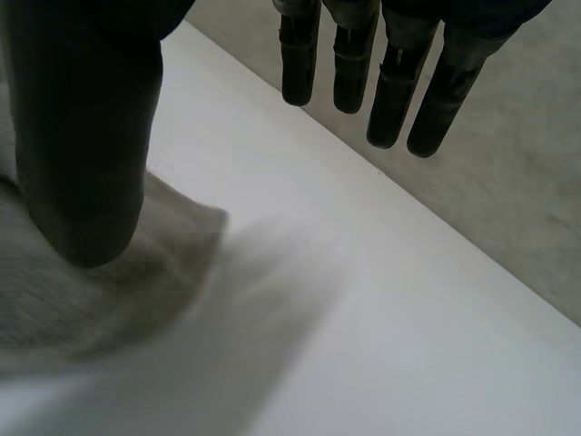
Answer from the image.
i need the depth for the spot at (470,178)
=> 591 mm.
What depth does the camera see the spot at (553,171) at?
=> 535 mm.
Need to know the nearer one: the spot at (278,26) or the spot at (370,282).
=> The spot at (370,282).
What depth would a depth sensor at the camera report for the spot at (153,382)?
=> 169 mm.
Tell me by how much the spot at (152,188) is farther from the camera than the spot at (262,374).
=> 78 mm.
